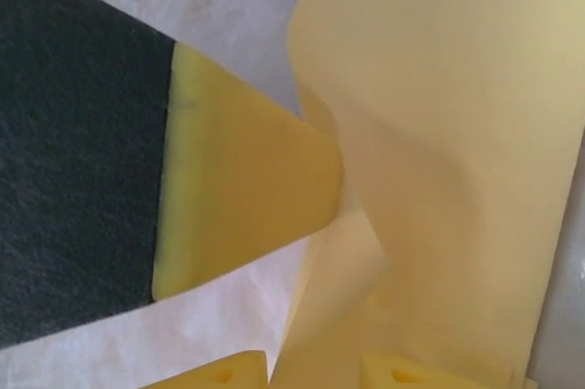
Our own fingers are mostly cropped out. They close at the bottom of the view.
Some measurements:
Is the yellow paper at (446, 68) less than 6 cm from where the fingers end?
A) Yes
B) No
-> B
